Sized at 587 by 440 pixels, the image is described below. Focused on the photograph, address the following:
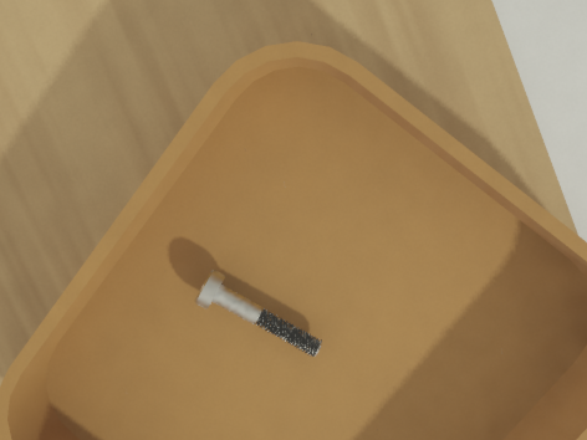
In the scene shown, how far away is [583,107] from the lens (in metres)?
0.19

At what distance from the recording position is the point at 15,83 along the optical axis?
0.638 feet

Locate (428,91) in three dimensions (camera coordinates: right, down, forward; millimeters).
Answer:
(38, -37, 192)

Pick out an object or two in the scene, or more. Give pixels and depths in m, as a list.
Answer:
- tray (355, 261): 0.196 m
- bolt (255, 313): 0.190 m

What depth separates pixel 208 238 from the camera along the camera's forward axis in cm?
19.6

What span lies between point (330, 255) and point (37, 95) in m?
0.10

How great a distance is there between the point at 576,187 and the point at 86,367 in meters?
0.16

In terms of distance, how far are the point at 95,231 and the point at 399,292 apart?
3.71 inches

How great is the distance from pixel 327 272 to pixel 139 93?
7.7 cm

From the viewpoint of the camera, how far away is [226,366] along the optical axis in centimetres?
20.2

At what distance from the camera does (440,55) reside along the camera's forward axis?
0.624ft

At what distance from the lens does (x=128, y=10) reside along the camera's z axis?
191 millimetres

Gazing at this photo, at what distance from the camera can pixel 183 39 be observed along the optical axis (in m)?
0.19

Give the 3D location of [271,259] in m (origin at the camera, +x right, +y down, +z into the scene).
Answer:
(-0.007, 0.012, 0.197)

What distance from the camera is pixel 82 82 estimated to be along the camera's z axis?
0.19 metres
